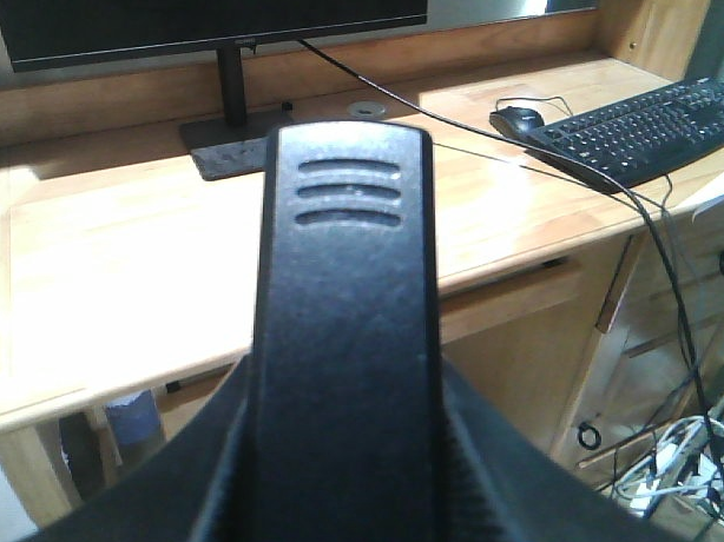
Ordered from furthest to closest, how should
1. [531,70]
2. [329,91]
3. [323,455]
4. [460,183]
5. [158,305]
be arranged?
[531,70] → [329,91] → [460,183] → [158,305] → [323,455]

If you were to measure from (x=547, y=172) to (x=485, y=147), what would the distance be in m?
0.106

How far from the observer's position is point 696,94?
986 mm

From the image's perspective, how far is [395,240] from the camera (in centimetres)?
10.6

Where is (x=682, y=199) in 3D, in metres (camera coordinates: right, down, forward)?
(0.419, -0.094, 0.780)

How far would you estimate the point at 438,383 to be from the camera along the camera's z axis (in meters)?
0.100

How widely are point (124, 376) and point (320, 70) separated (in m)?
0.681

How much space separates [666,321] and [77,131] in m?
0.981

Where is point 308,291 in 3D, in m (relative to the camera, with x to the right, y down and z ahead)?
(-0.009, 0.004, 0.101)

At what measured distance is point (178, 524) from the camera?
0.217 ft

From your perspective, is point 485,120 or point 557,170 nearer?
point 557,170

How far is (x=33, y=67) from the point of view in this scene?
0.650 meters

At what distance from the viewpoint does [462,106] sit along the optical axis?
1.002 meters

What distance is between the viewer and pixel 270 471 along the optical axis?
0.090 meters

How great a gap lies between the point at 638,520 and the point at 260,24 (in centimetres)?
76.8

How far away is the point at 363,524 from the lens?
0.287ft

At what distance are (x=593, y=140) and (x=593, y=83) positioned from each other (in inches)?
13.07

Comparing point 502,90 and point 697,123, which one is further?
point 502,90

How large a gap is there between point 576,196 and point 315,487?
75.0 centimetres

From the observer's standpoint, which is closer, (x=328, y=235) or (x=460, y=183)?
(x=328, y=235)

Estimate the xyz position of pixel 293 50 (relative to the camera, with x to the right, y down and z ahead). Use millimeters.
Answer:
(-115, -370, 958)

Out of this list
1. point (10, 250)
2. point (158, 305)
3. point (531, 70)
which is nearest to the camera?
point (158, 305)

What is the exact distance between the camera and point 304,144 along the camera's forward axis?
0.113 metres
